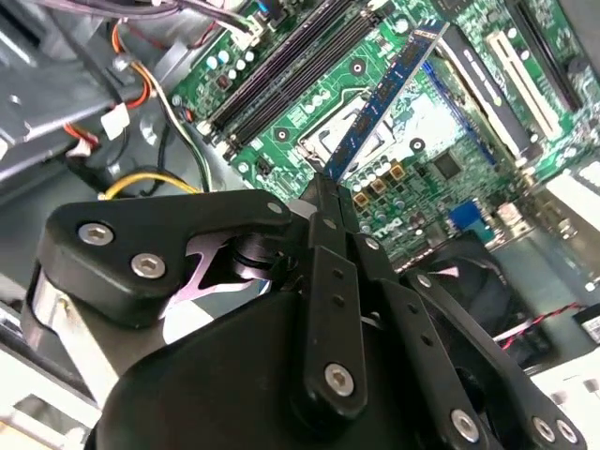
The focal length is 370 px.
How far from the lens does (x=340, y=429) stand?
6.1cm

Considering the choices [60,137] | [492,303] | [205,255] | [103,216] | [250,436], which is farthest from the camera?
[60,137]

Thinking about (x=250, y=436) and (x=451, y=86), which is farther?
(x=451, y=86)

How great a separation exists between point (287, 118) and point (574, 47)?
0.203m

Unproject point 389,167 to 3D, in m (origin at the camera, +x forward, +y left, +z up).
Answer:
(0.294, -0.072, 0.043)

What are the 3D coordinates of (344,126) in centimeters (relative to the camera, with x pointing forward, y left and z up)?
(28.2, -3.5, 7.3)

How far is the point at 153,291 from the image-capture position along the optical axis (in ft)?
0.232

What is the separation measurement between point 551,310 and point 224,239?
0.673ft

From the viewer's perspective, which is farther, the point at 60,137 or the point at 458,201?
the point at 458,201

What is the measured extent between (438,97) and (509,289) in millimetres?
144

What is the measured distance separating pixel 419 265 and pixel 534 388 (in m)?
0.192

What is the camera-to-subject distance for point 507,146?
0.215 meters

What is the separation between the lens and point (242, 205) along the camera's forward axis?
11.0 cm

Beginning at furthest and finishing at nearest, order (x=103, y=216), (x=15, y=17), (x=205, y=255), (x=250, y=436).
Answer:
1. (x=15, y=17)
2. (x=205, y=255)
3. (x=103, y=216)
4. (x=250, y=436)

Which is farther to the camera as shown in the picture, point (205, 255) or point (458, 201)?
point (458, 201)

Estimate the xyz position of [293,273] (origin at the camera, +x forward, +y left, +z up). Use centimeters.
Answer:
(10.7, 0.1, -1.5)

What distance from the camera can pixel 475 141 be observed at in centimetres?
28.5

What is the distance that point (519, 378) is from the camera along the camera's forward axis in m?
0.094

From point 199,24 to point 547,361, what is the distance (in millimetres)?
308

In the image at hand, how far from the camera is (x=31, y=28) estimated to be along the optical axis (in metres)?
0.275

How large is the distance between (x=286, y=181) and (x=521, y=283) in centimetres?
18.9

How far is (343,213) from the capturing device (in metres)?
0.148

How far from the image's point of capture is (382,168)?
296 millimetres
